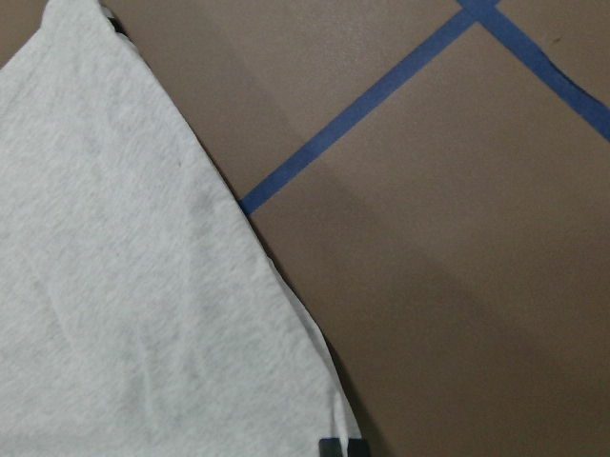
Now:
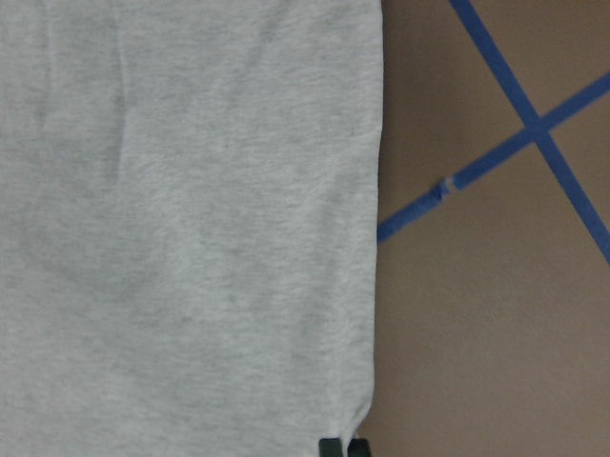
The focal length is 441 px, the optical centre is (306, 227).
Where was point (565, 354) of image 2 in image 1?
out of view
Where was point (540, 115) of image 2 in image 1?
out of view
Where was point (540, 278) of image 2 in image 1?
out of view
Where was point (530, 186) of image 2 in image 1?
out of view
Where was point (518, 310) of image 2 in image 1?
out of view
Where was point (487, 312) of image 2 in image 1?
out of view
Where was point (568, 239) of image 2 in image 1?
out of view
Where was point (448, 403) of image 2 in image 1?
out of view
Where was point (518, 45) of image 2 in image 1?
out of view
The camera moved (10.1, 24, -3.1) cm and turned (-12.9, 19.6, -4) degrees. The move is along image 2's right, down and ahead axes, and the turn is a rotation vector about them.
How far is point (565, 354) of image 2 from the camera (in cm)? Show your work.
Match in image 1: out of view, so can't triangulate
Depth ≈ 27.2 cm
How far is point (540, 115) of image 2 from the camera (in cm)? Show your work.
Match in image 1: out of view, so can't triangulate
Depth ≈ 26.3 cm
